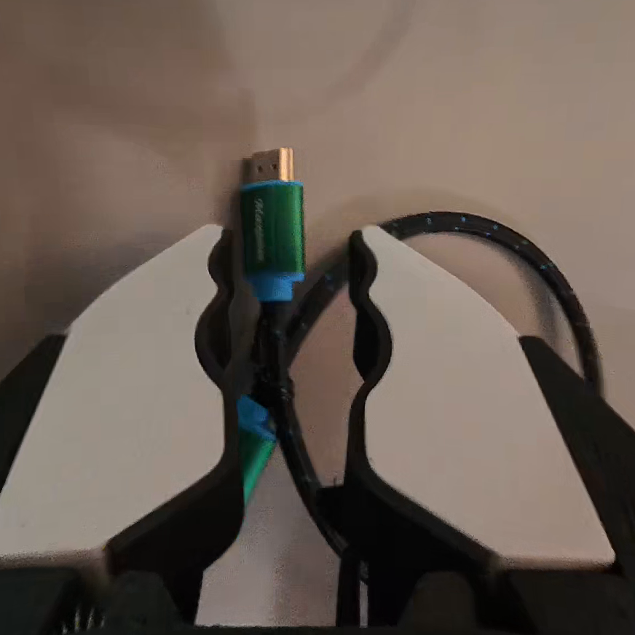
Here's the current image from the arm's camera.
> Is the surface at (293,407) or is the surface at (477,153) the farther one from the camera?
surface at (477,153)
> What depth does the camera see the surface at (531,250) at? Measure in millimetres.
210
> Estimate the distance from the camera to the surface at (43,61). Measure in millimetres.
140
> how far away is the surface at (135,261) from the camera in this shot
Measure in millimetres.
156
